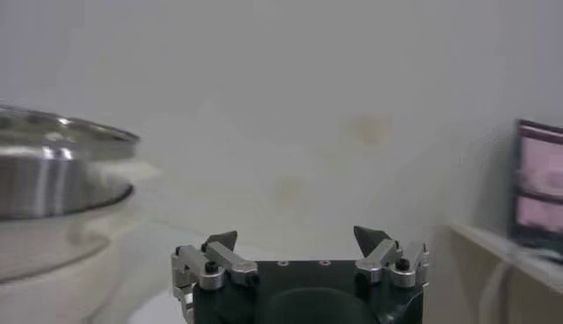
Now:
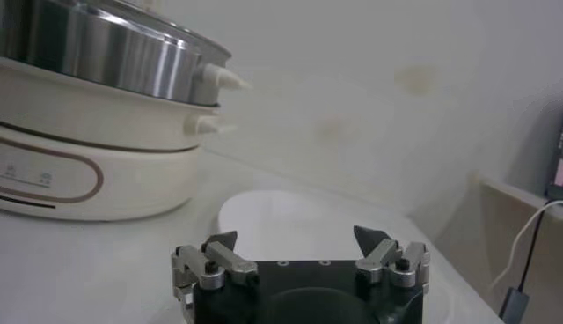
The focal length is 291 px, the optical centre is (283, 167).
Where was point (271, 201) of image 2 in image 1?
hidden
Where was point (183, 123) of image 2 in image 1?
[76, 233]
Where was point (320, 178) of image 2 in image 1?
[280, 240]
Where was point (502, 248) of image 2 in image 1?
[481, 297]
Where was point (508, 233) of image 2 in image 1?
[485, 280]
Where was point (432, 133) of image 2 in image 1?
[390, 182]
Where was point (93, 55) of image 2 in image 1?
out of view
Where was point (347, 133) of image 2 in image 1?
[303, 190]
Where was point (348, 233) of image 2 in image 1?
hidden
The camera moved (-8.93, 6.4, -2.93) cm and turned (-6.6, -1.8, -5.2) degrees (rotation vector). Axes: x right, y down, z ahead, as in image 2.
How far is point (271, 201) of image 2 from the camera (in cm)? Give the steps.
In image 1: hidden, so can't triangulate
Depth ≈ 48.3 cm
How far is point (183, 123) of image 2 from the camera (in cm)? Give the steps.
In image 1: (76, 233)
Lens distortion: small
With the camera's turn undone = (76, 233) rotated by (6.6, 1.8, 5.2) degrees = (89, 180)
Shift in x = 89 - 183 = -94 px
Pixels from centre = 89 - 283 = -194 px
Depth = (focal length × move right - pixels from centre × move ahead) / shift = (291 × (-8.93) - (-194) × (-2.93)) / (-94) = (-2598.63 - 568.42) / (-94) = -3167.05 / (-94) = 33.7 cm
